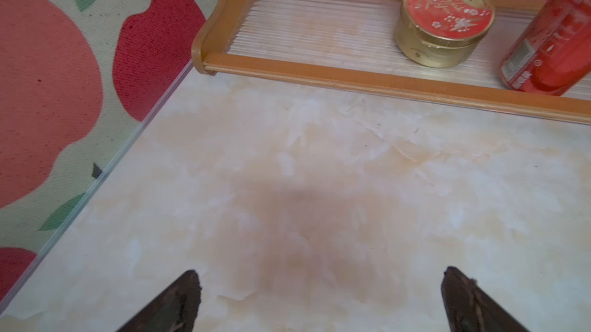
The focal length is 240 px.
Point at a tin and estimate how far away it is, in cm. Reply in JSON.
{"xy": [445, 21], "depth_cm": 25.0}
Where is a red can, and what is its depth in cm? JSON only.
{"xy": [585, 21], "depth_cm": 17.8}
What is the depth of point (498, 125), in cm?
23.7
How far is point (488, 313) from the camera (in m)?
0.069
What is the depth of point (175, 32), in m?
0.324
